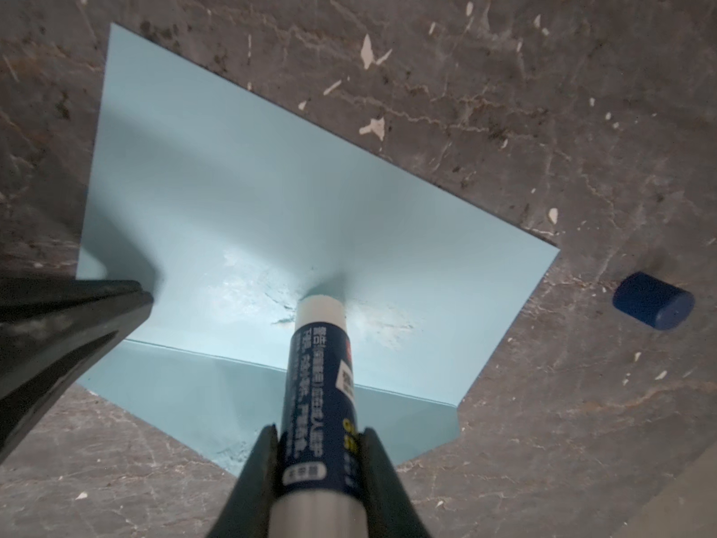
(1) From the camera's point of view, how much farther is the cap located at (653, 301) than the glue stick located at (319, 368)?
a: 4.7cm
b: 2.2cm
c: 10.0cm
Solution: c
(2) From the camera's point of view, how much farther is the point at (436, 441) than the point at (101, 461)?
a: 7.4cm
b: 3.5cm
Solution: a
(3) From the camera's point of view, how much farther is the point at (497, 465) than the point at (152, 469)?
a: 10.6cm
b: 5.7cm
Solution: a
